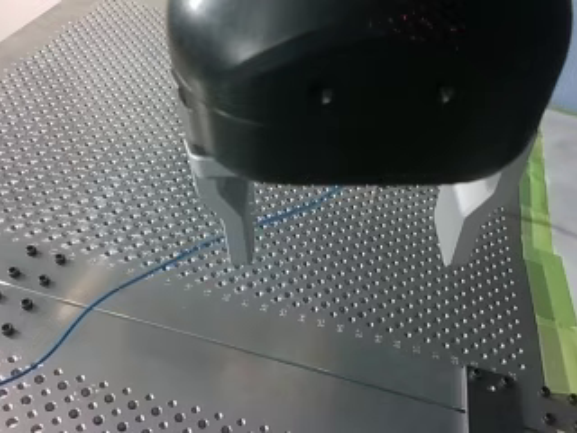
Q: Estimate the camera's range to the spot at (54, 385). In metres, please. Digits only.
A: 0.456
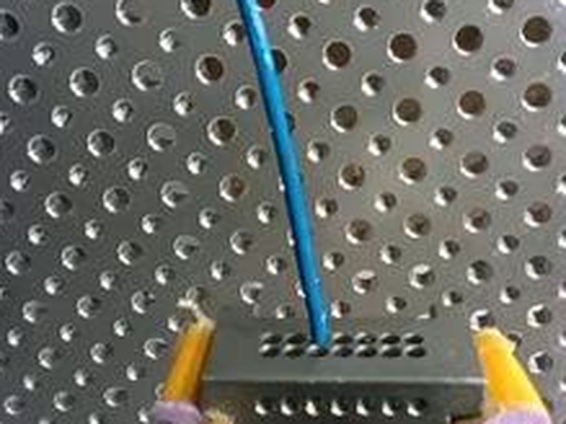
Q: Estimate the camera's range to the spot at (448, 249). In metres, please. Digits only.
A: 0.267
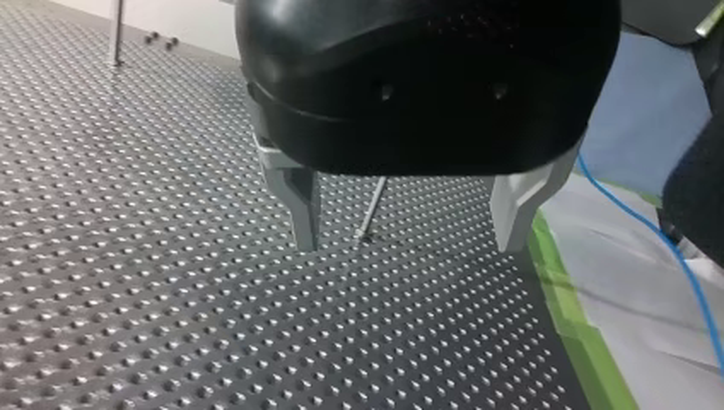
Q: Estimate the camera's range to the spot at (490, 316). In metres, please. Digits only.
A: 0.477
